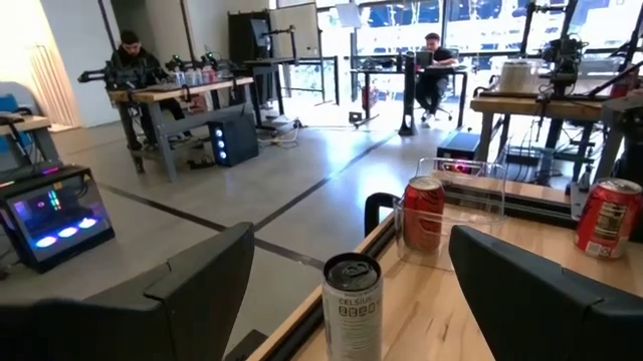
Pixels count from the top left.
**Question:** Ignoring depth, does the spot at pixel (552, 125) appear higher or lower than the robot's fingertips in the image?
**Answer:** higher

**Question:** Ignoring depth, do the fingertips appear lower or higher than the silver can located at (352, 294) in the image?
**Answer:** higher

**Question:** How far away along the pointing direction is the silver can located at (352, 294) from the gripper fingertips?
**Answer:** 5.2 inches

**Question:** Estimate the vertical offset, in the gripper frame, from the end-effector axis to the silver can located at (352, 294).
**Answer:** 5.1 inches down

